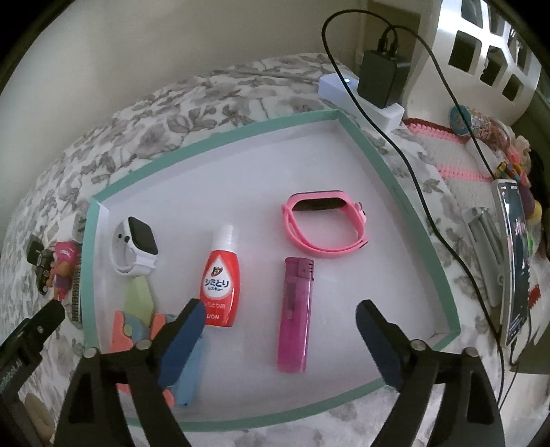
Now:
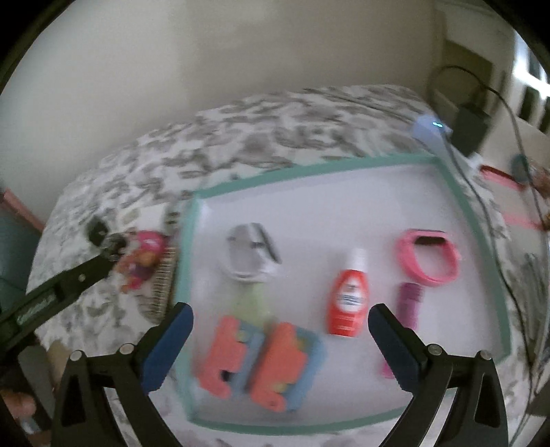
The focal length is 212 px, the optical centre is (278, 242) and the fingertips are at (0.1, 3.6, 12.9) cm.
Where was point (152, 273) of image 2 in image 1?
[71, 281]
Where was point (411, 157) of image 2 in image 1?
[307, 116]
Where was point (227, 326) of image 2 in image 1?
[117, 322]
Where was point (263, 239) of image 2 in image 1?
[130, 232]
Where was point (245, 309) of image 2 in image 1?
[131, 304]
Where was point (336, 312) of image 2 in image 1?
[205, 299]
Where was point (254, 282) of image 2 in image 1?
[136, 276]
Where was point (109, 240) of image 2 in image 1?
[41, 257]
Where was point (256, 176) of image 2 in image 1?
[141, 168]
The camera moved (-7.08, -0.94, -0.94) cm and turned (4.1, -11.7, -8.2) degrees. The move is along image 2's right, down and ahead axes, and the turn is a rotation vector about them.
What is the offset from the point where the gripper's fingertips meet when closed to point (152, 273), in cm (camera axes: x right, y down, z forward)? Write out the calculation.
Match in image 1: (71, 281)
Lens distortion: too large to triangulate
Estimated depth ≈ 22.2 cm
Right of the camera ≈ -15.3 cm
Down from the camera ≈ 3.7 cm
Offset = (right, down, depth) − fingertips = (-15.3, 3.7, 22.2) − (0.1, 3.6, 12.9) = (-15.4, 0.1, 9.3) cm
Would the fingertips close on that exact spot? no
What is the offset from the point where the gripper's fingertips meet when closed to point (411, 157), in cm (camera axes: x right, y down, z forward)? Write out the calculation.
Match in image 1: (307, 116)
Lens distortion: too large to triangulate
Estimated depth ≈ 18.8 cm
Right of the camera ≈ 14.8 cm
Down from the camera ≈ -9.5 cm
Offset = (right, down, depth) − fingertips = (14.8, -9.5, 18.8) − (0.1, 3.6, 12.9) = (14.7, -13.1, 5.9) cm
Would the fingertips close on that exact spot? no
